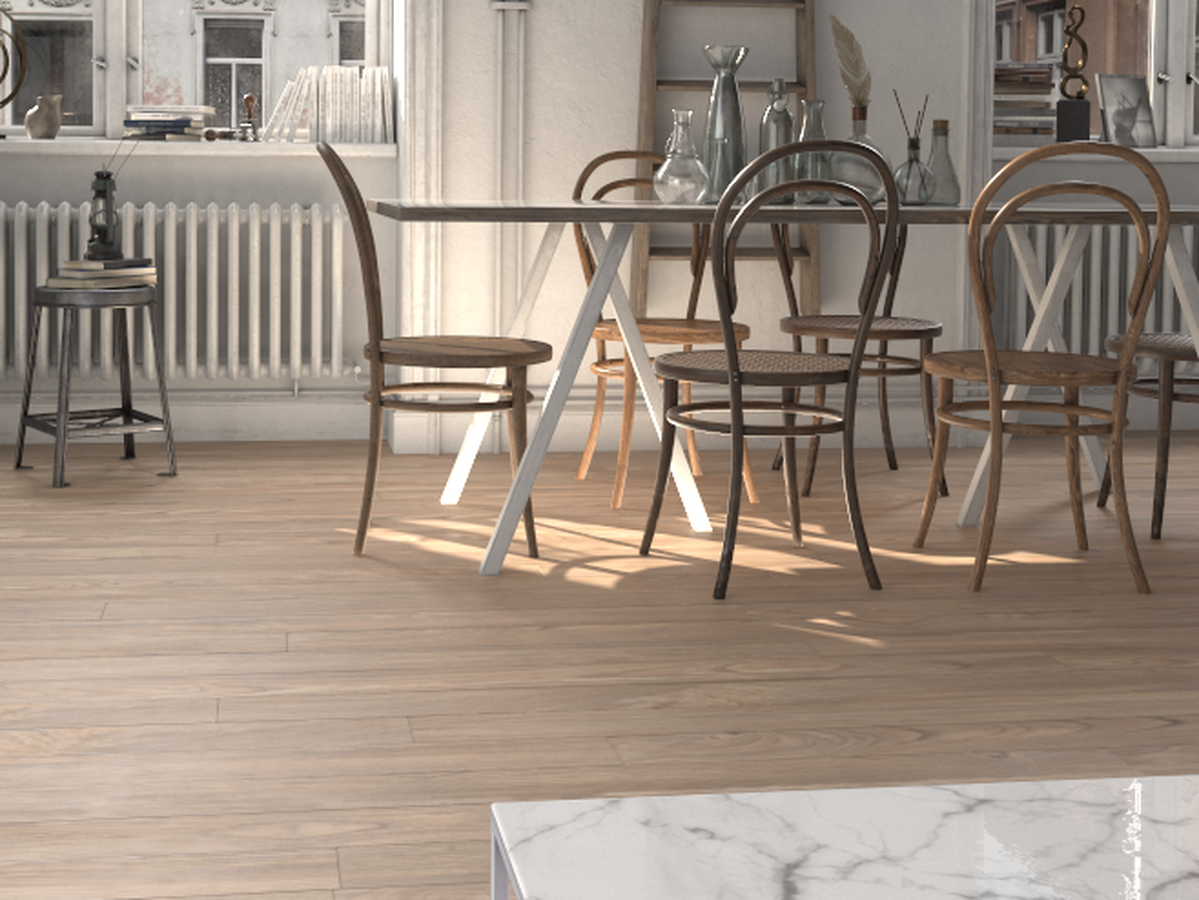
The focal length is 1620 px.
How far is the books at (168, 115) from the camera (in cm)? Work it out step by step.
Edge pixels: (126, 115), (201, 116)
True span: about 23.8 cm
Apparent span = sqrt((201 - 126)^2 + (116 - 115)^2) = 75 px
Distance = focal length * true span / apparent span = 1620 * 23.8 / 75 = 514.1 cm
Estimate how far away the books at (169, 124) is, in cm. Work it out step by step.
Edge pixels: (123, 124), (206, 124)
True span: about 26.3 cm
Apparent span = 206 - 123 = 83 px
Distance = focal length * true span / apparent span = 1620 * 26.3 / 83 = 513.3 cm
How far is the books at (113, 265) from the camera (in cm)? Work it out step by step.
Edge pixels: (60, 267), (154, 265)
True span: about 26.4 cm
Apparent span = sqrt((154 - 60)^2 + (267 - 265)^2) = 94 px
Distance = focal length * true span / apparent span = 1620 * 26.4 / 94 = 455.0 cm
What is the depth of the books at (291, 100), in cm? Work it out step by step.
Edge pixels: (301, 68), (278, 141)
True span: about 24.5 cm
Apparent span = sqrt((301 - 278)^2 + (141 - 68)^2) = 77 px
Distance = focal length * true span / apparent span = 1620 * 24.5 / 77 = 515.5 cm
